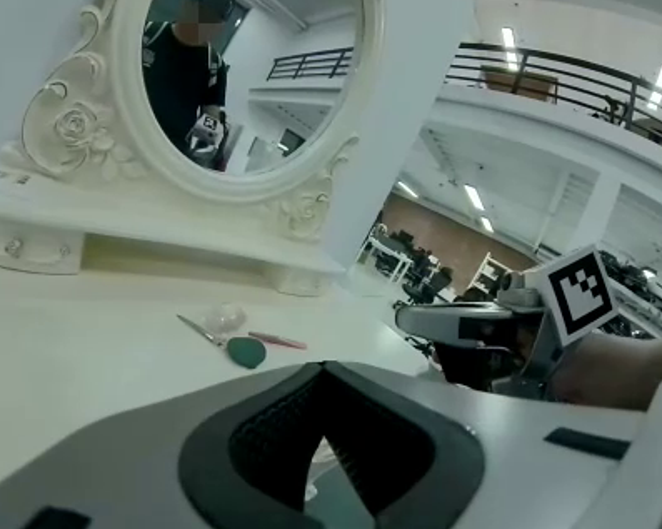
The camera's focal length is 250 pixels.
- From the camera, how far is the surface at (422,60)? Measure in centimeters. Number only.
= 64.4
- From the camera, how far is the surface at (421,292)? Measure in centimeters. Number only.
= 446.5
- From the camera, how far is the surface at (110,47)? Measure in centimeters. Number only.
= 20.7
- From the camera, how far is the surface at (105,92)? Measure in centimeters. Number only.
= 24.0
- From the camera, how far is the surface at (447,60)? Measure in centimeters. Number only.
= 75.1
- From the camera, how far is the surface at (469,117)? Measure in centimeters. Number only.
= 239.1
